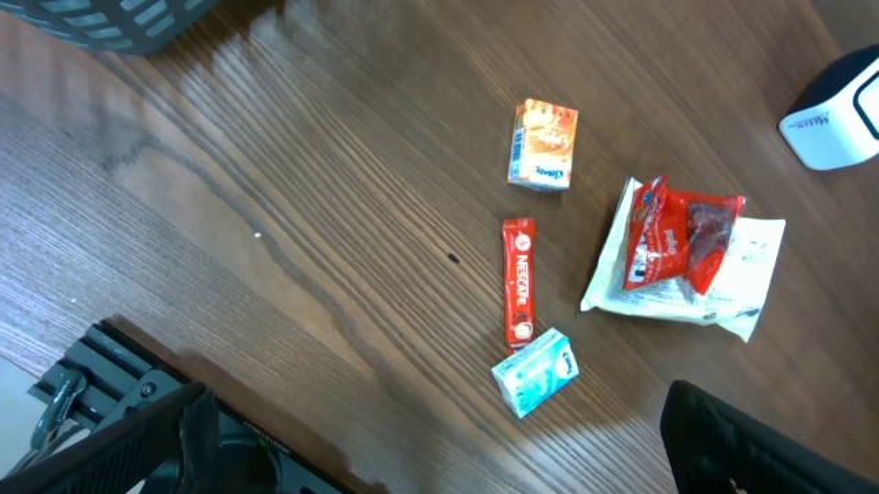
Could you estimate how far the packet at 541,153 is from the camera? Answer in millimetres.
397
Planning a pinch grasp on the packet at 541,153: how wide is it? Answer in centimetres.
5.4
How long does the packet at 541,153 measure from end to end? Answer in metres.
0.078
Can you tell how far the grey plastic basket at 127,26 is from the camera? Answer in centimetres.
26.8
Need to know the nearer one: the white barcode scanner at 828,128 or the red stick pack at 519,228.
red stick pack
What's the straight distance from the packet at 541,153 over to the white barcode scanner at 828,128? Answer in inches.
13.5
